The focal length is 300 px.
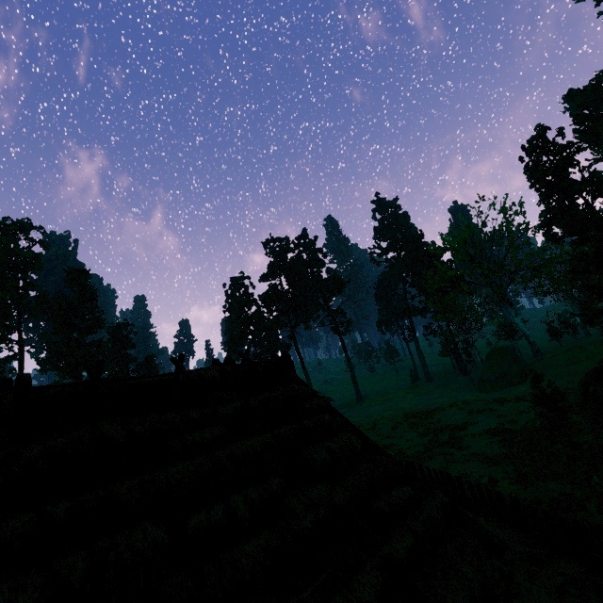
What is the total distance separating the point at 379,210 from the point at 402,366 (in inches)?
1583

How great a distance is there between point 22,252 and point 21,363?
1788 cm

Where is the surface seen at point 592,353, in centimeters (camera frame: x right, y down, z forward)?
(3058, 550, 3172)

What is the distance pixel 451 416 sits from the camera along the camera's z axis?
29219mm

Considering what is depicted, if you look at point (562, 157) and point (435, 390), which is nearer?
point (562, 157)

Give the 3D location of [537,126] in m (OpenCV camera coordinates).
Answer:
(26.88, -19.91, 34.34)

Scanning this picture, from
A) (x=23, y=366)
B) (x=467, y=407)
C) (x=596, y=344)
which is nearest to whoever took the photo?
(x=467, y=407)

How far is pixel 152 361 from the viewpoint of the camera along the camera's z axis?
175 feet

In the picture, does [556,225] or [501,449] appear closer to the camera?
[501,449]

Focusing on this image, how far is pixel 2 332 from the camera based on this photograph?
138 ft

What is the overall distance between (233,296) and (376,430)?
37.9 metres

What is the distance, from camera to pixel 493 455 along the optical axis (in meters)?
16.0

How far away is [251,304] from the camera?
57.6m

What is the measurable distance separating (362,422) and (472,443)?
736 inches

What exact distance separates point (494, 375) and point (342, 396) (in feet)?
120

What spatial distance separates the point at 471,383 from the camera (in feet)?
154

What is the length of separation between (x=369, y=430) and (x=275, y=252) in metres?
42.3

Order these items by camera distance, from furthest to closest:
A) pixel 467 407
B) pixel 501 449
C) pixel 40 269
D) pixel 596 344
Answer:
pixel 40 269, pixel 596 344, pixel 467 407, pixel 501 449

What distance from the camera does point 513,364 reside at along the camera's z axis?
37.5m

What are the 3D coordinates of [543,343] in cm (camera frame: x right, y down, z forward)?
(5636, 978, 7031)

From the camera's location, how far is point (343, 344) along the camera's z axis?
192ft

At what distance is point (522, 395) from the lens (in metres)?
30.7
